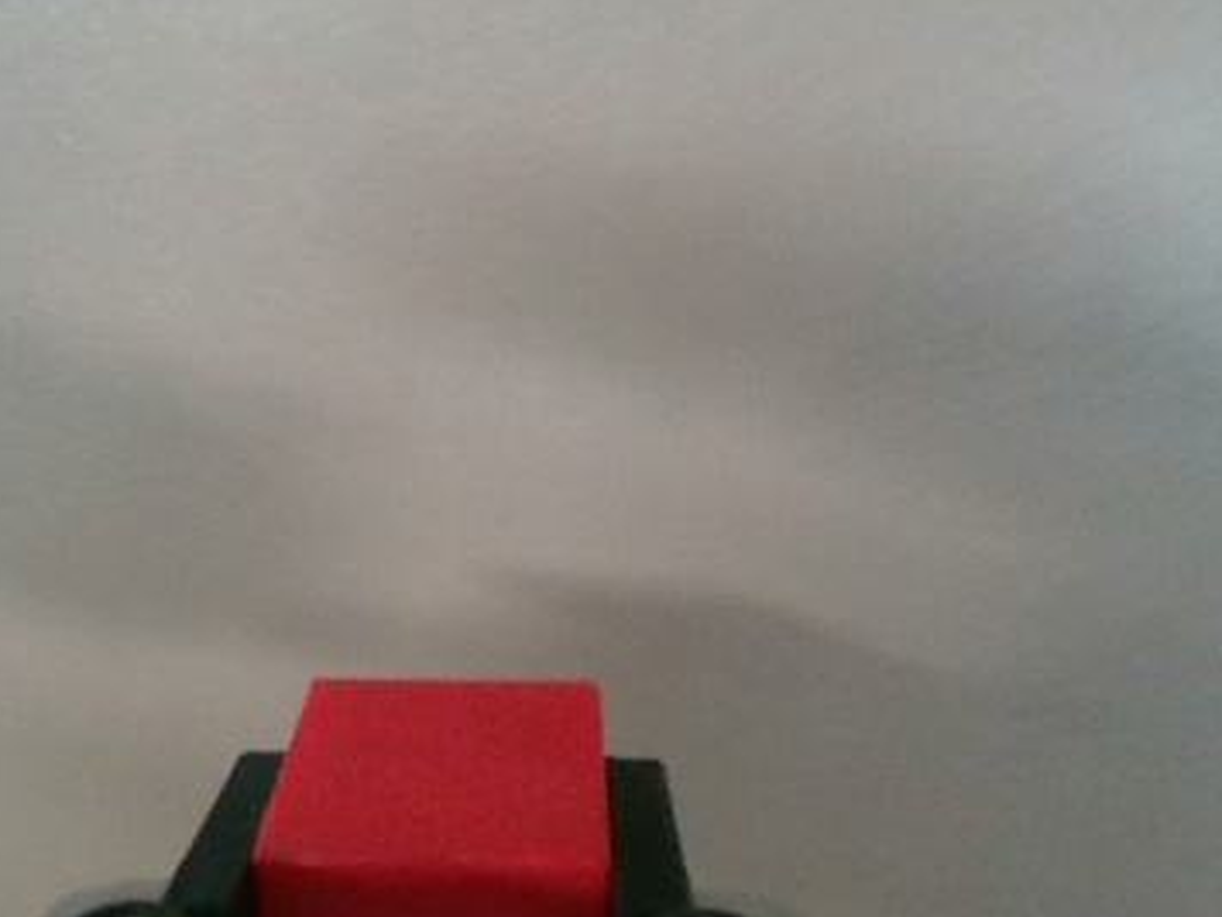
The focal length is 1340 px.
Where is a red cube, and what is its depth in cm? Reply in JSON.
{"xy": [434, 853], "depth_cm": 12.6}
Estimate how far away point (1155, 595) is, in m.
0.208
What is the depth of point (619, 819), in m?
0.141
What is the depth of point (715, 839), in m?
0.222
